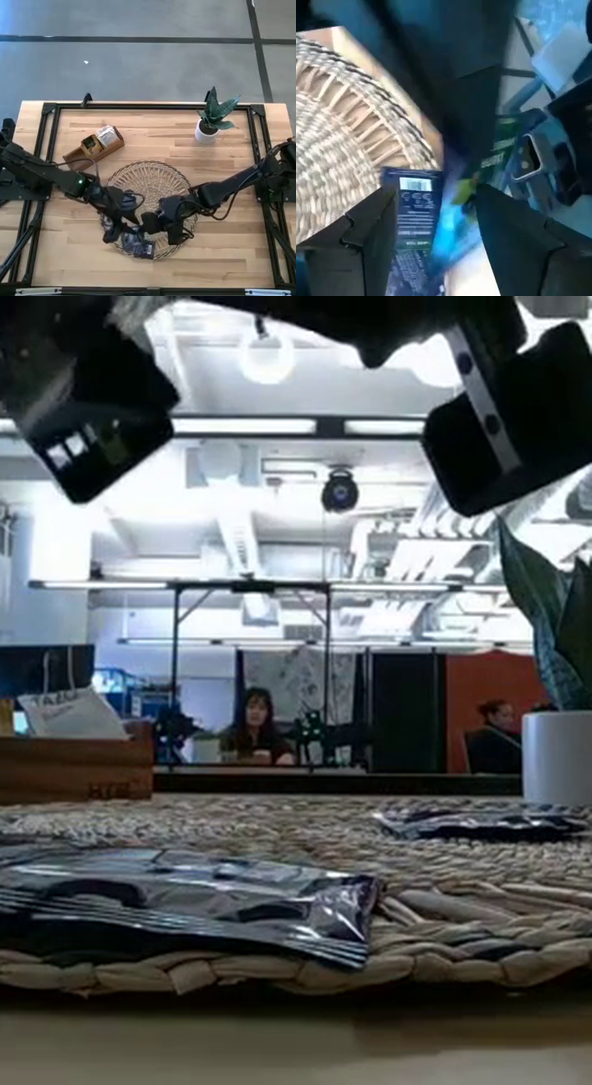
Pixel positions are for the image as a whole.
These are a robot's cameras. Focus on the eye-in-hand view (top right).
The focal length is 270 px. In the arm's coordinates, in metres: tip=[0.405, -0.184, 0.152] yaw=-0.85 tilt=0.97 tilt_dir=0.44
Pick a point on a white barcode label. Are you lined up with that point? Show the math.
White barcode label: at (415, 184)
Going straight down, the gripper lands at: (366, 257)
Error right in the picture: about 0.039 m
Error up in the picture: about 0.068 m
Picture right, in the arm's axes = (cos(yaw), sin(yaw)) = (cos(-0.85), sin(-0.85)) = (0.660, -0.751)
Picture up, in the arm's axes = (-sin(yaw), cos(yaw)) = (0.751, 0.660)
Move = error right * picture right + error up * picture up = 0.039 * (0.660, -0.751) + 0.068 * (0.751, 0.660) = (0.077, 0.016) m
New position = tip + move = (0.405, -0.184) + (0.077, 0.016) = (0.482, -0.168) m
Distance to move = sqrt(0.077^2 + 0.016^2) = 0.079 m
Lined up (within 0.02 m)? 0.079 >= 0.02, so no
